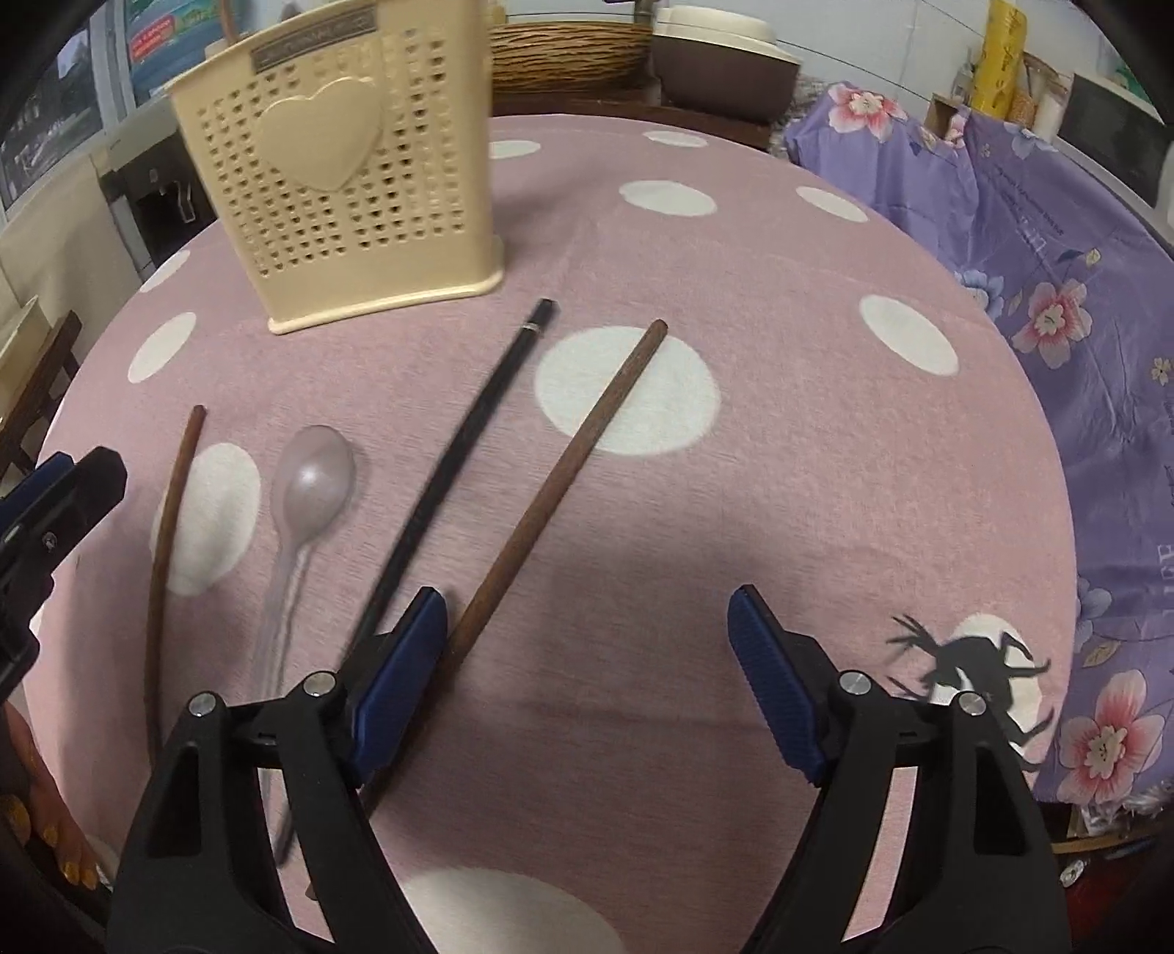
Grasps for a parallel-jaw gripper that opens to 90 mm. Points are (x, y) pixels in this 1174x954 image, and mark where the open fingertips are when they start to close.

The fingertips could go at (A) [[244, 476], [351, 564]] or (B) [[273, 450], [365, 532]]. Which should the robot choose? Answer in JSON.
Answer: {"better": "B", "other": "slips"}

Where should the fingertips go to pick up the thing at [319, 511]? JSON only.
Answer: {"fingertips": [[263, 441], [393, 534]]}

